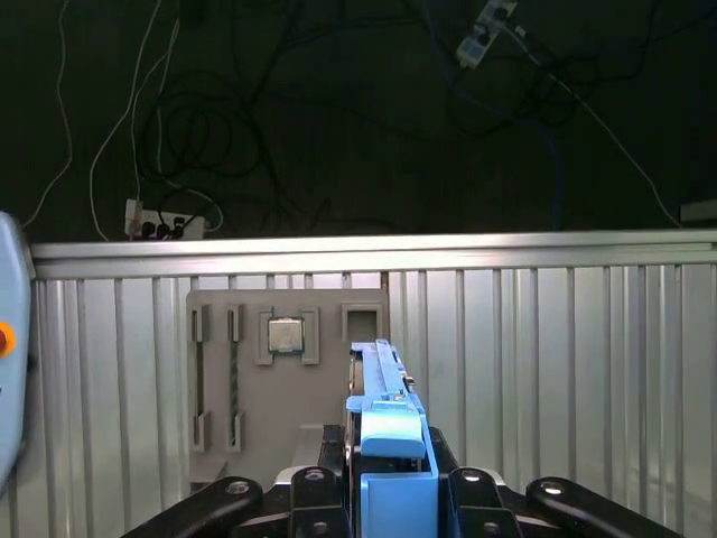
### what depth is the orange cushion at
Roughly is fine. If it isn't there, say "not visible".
not visible

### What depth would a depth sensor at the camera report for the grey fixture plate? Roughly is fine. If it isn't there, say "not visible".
0.46 meters

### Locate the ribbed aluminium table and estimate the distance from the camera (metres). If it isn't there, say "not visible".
(560, 360), 0.48 meters

